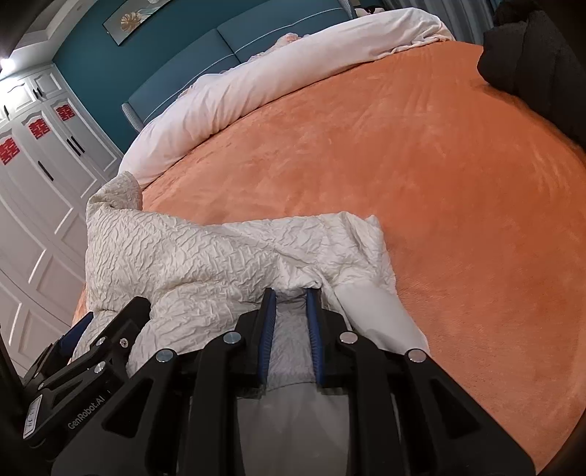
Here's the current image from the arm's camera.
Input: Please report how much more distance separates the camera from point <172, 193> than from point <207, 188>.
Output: 13.0 cm, approximately.
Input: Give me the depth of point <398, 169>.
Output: It's roughly 18.3 cm from the lens.
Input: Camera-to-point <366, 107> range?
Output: The camera is 30.1 cm from point <366, 107>.
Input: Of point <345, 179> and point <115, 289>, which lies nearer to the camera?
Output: Point <115, 289>, by the look of it.
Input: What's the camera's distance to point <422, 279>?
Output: 11.6 cm from the camera.
